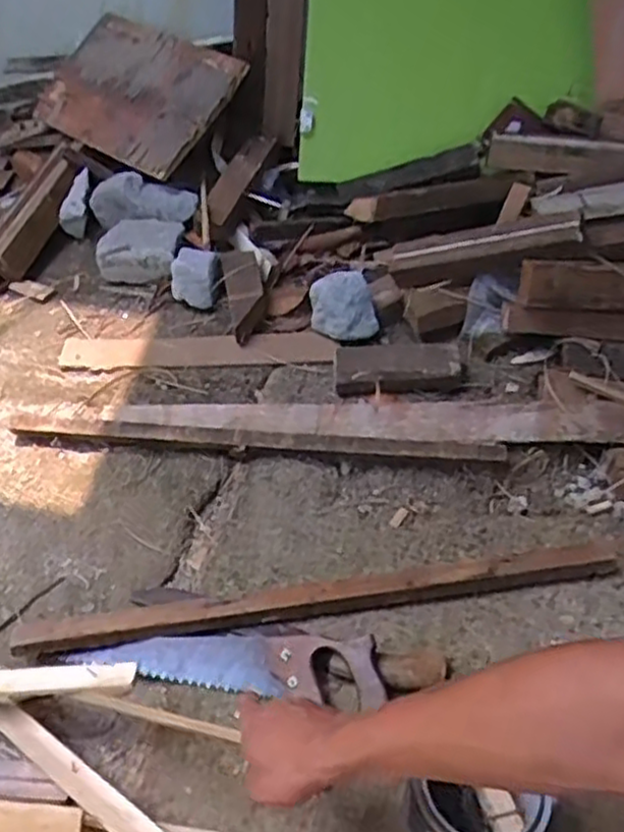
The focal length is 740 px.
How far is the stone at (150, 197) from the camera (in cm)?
129.9
